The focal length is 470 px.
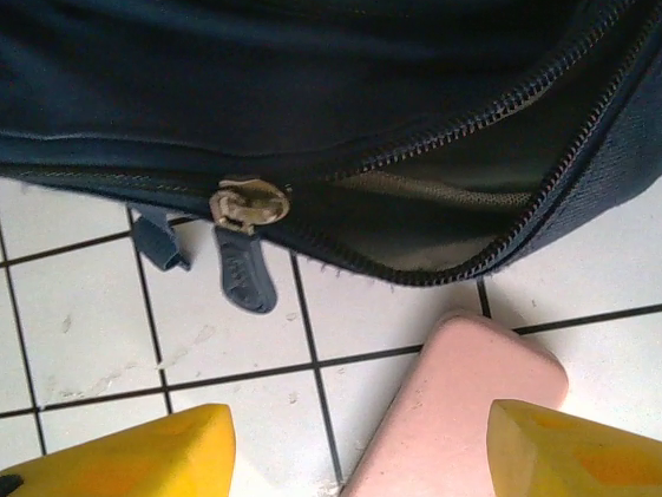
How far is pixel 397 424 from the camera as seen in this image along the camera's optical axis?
0.755ft

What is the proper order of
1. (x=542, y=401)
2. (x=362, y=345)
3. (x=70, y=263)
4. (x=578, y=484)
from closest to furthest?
(x=578, y=484), (x=542, y=401), (x=362, y=345), (x=70, y=263)

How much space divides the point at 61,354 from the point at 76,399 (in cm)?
3.1

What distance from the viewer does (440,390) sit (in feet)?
0.738

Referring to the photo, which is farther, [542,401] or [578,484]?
[542,401]

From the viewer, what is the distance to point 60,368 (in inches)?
12.24

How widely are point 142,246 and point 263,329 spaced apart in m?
0.090

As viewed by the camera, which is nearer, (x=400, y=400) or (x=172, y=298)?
(x=400, y=400)

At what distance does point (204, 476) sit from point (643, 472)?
2.68 inches

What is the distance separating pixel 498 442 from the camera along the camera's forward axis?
0.084 meters

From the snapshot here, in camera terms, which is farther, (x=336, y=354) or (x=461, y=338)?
(x=336, y=354)

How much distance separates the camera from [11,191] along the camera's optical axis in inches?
12.53

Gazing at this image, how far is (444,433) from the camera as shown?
225mm

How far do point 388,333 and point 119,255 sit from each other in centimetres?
17.6

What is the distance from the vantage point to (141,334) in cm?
29.6

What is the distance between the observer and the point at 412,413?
0.749 ft

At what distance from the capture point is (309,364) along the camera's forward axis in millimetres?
270

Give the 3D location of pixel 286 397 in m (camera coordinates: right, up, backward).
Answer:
(-0.026, -0.087, -0.273)

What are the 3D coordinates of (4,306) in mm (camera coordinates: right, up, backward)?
(-221, -39, -321)

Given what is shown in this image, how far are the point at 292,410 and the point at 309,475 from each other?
3.9cm

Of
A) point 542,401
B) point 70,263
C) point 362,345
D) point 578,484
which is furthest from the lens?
point 70,263

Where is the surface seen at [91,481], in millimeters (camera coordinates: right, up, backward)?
(-35, -34, -68)

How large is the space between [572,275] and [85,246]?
292mm
